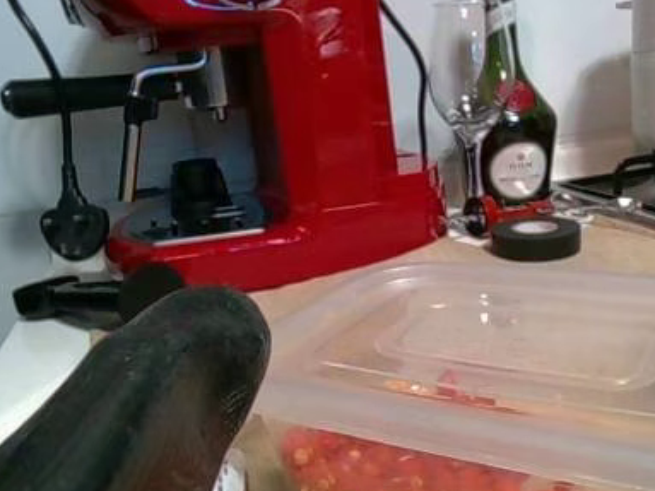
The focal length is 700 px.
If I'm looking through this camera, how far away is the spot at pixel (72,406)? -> 6.8 cm
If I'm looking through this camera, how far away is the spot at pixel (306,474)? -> 23.2 cm
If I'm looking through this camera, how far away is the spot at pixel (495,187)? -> 67.7 cm
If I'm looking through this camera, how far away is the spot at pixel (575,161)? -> 81.6 cm
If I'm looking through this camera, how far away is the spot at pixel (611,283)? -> 29.1 cm
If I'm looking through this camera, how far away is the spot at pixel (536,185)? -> 67.7 cm
